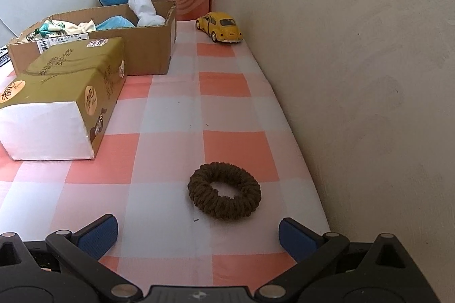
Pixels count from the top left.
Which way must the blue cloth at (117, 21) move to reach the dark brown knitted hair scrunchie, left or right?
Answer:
Right
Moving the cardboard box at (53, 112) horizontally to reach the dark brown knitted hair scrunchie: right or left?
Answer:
Right
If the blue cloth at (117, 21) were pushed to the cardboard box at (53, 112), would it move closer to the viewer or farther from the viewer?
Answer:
Closer
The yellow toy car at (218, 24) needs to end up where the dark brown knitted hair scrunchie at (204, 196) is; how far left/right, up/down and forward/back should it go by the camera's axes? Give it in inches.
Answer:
Left 1.1 in, down 9.5 in and back 8.2 in
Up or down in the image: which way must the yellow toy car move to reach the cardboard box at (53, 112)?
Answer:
Down
